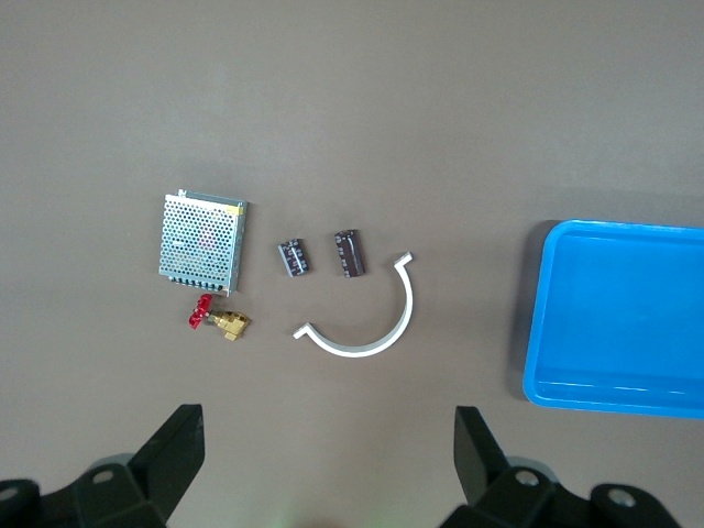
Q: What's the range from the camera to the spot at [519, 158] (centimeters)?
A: The depth is 56.6 cm.
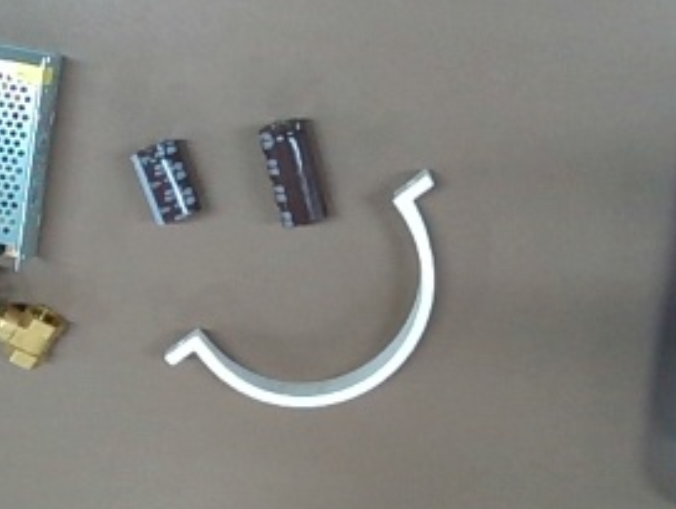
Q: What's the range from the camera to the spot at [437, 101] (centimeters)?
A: The depth is 58.8 cm.
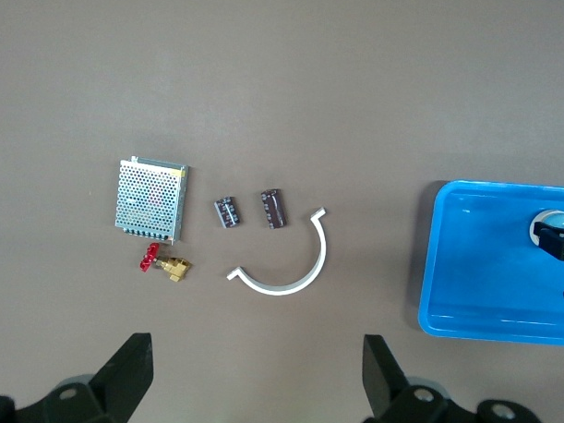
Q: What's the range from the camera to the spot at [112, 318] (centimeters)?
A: The depth is 64.4 cm.
